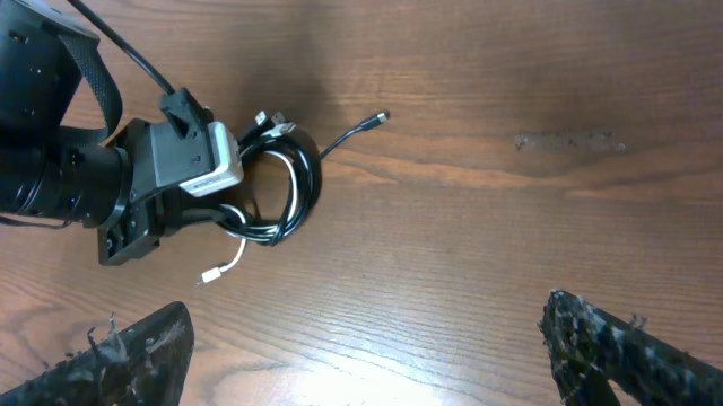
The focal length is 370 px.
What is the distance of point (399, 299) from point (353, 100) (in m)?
0.20

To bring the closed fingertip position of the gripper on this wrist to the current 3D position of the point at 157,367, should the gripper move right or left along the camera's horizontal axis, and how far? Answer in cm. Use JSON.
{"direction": "left", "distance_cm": 4.5}

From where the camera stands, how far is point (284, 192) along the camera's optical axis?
37.5 centimetres

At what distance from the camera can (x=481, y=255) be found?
0.31 meters

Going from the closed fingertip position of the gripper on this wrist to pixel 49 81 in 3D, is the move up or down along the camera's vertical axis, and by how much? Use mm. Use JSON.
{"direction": "up", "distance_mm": 103}

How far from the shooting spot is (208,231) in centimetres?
39.5

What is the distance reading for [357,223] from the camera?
34.5cm

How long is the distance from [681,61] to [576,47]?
75 millimetres

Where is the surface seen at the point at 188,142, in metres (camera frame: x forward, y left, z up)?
(0.260, 0.121, 0.042)

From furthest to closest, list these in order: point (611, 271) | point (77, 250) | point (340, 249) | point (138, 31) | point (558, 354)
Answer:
point (138, 31) > point (77, 250) > point (340, 249) > point (611, 271) > point (558, 354)

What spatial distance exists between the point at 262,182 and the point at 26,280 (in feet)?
1.18

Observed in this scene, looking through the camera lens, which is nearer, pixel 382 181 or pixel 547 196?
pixel 547 196

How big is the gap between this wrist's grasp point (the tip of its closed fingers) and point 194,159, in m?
0.21

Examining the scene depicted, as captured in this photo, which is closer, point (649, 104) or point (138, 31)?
point (649, 104)

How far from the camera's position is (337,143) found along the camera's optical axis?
0.36 m

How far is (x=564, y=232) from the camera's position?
0.954 feet

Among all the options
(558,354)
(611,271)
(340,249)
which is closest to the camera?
(558,354)

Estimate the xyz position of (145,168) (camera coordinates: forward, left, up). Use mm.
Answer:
(267, 156, 24)

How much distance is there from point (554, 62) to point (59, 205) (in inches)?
15.49

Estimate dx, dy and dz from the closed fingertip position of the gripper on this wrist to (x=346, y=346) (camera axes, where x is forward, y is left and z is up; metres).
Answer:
(0.234, 0.010, -0.096)

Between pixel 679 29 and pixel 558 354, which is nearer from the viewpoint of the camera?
pixel 558 354

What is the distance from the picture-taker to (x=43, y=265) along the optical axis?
46.3cm

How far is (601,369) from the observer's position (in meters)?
0.08

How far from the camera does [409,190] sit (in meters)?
0.34

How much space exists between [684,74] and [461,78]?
169 millimetres

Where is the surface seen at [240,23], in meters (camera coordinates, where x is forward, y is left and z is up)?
(0.432, 0.140, 0.212)

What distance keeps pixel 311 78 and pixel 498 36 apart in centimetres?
18.8
